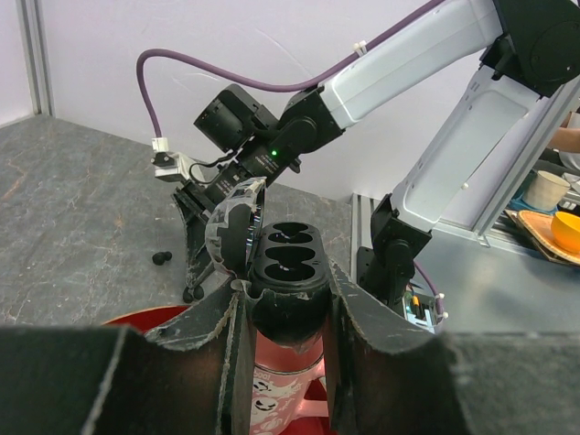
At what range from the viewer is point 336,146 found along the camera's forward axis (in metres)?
0.770

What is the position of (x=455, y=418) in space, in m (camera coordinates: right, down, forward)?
(0.015, 0.019, 0.033)

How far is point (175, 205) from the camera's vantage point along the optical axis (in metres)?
0.620

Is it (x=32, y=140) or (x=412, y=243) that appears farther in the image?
(x=32, y=140)

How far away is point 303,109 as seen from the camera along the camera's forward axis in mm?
392

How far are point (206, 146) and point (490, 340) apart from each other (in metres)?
0.802

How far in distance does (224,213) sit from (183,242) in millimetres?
469

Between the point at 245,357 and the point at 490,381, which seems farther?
the point at 245,357

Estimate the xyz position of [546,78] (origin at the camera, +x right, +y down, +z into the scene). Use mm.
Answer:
(242, -131, 331)

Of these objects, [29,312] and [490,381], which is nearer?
[490,381]

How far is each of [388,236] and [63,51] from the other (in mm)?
757

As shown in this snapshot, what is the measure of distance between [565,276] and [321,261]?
0.856 meters

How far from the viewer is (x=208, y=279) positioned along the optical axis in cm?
49.7

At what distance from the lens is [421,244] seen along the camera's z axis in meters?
0.461

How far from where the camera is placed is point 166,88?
74.8 centimetres

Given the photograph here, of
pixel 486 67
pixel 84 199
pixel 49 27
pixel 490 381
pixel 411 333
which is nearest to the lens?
pixel 490 381

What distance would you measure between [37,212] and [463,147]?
58.4 cm

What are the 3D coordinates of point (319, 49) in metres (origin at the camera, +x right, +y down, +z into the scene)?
(0.056, -0.314, 0.669)

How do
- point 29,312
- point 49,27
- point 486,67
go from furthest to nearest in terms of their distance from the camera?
1. point 49,27
2. point 29,312
3. point 486,67

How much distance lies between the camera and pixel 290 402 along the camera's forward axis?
301mm

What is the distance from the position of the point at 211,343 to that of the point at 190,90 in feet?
2.492

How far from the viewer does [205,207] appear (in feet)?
1.418

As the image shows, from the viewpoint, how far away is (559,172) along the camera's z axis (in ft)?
3.958
